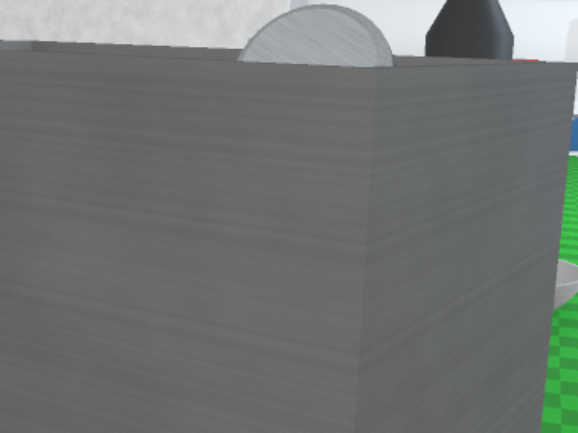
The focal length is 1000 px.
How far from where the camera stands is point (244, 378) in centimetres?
27.6

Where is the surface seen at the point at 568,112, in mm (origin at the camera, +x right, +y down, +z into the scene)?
(113, -42, 414)

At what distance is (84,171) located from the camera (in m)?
0.294

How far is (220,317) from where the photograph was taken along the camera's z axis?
27.8 cm

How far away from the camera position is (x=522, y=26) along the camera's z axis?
228.4 cm

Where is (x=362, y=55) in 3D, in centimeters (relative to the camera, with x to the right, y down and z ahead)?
(2.2, -4.9, 31.0)

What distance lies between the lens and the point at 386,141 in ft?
0.840

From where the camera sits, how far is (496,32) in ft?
3.291

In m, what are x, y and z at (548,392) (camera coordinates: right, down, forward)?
(0.173, 0.118, 0.675)

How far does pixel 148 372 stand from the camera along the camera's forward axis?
293 mm

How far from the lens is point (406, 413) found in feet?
0.965

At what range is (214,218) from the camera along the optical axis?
0.274 m
